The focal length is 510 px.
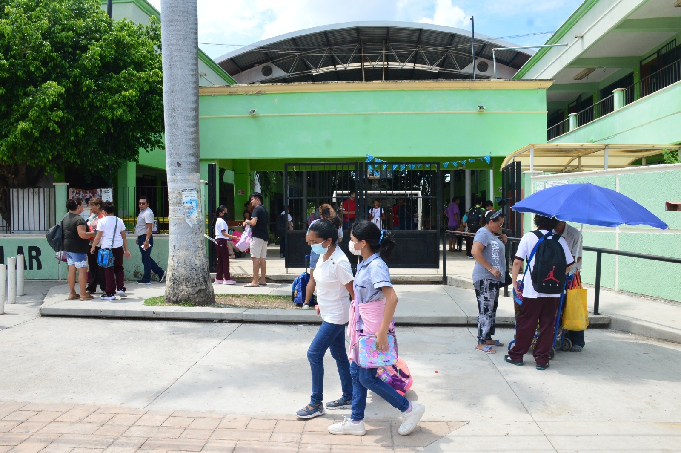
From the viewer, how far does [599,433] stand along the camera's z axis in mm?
3744

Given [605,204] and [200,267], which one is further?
[200,267]

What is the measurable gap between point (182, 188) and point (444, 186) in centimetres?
2667

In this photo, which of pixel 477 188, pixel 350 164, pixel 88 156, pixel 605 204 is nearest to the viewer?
pixel 605 204

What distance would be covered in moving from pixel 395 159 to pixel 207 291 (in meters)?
9.42

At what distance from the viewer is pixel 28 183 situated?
1447 centimetres

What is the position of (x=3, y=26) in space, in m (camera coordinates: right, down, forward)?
(-7.47, -4.43, 11.39)

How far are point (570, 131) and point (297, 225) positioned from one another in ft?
37.4

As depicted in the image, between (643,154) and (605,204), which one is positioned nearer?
(605,204)

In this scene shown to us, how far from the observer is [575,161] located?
14773mm

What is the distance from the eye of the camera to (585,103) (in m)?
23.6

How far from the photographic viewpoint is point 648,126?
1405 centimetres

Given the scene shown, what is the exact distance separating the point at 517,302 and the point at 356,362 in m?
2.60

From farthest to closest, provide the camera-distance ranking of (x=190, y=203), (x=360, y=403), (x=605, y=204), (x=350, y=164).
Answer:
(x=350, y=164), (x=190, y=203), (x=605, y=204), (x=360, y=403)

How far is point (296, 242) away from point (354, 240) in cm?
687

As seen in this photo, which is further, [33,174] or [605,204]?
[33,174]

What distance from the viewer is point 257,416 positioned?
13.4 ft

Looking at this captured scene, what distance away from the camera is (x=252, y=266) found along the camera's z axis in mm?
12047

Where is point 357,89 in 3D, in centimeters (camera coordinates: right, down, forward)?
(48, -388, 1455)

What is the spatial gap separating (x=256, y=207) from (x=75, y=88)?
252 inches

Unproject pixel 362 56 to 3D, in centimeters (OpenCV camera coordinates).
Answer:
(110, -854, 2584)

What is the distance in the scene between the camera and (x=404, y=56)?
2811 centimetres

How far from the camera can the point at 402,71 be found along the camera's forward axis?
3031cm
